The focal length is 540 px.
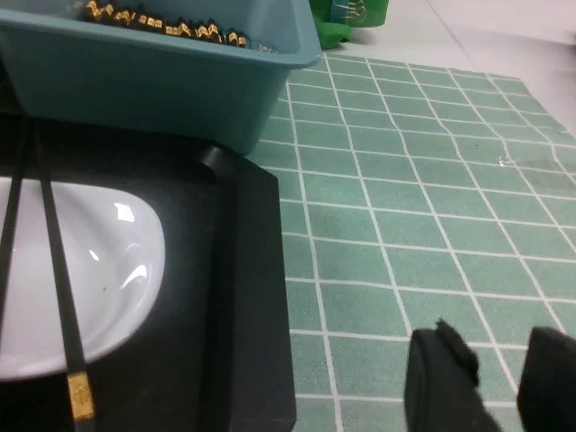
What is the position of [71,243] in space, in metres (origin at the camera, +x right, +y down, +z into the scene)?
(-0.115, 0.015, 0.291)

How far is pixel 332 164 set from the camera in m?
0.432

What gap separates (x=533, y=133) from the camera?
1.757 ft

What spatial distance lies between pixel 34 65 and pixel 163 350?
210 millimetres

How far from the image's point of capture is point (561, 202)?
0.440m

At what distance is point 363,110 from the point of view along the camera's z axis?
51.8cm

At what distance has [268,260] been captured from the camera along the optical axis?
0.288 metres

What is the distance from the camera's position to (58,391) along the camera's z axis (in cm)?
23.6

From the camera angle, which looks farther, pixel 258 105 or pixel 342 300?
pixel 258 105

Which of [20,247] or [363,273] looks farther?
[363,273]

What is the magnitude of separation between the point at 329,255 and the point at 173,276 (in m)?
0.099

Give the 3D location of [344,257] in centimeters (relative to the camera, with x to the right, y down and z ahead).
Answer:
(3.6, 2.6, 34.4)

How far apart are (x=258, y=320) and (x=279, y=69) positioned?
0.176m

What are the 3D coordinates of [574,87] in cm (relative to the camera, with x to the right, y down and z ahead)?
(34.2, -15.3, 65.7)

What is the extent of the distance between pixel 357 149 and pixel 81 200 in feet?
0.779

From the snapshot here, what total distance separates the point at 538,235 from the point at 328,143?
0.176m

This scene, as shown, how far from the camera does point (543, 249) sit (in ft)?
1.263

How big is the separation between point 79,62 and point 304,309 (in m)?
0.212

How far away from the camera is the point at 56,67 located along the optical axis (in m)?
0.352

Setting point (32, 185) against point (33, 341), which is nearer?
point (33, 341)

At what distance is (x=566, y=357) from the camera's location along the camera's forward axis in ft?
0.311

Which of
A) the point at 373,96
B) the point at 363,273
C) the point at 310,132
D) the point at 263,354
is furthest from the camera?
the point at 373,96

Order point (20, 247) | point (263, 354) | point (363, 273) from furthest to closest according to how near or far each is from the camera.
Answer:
point (363, 273) → point (20, 247) → point (263, 354)
